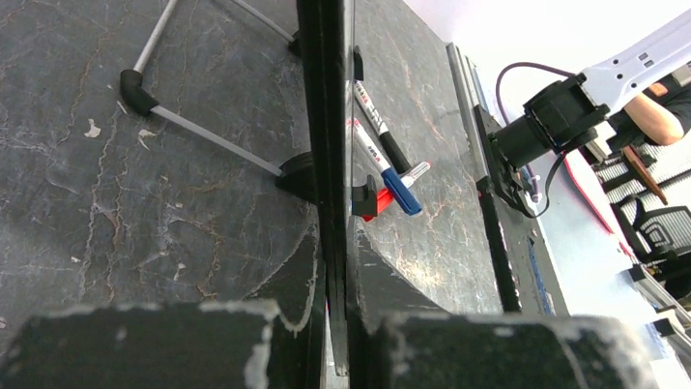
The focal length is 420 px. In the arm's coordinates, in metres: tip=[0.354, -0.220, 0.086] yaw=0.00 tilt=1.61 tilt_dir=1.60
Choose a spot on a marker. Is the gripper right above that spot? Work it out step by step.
Marker: at (407, 201)
Where the gripper would land: (229, 305)
Gap right in the image ≈ 0.122 m
Gap up in the image ≈ 0.116 m
Image right, in the arm's axes = (cos(yaw), sin(yaw)) = (cos(0.00), sin(0.00)) = (1.000, 0.000)
Image up, in the arm's axes = (-sin(yaw), cos(yaw)) = (0.000, 1.000)
Move = gap right × image right + gap up × image up = 0.122 × (1.000, 0.000) + 0.116 × (0.000, 1.000) = (0.122, 0.116) m
Goal = tip + move = (0.354, -0.220) + (0.122, 0.116) = (0.476, -0.104) m
Distance to move = √(0.122² + 0.116²) = 0.168 m
Lined up (within 0.02 m)? 0.168 ≥ 0.02, so no
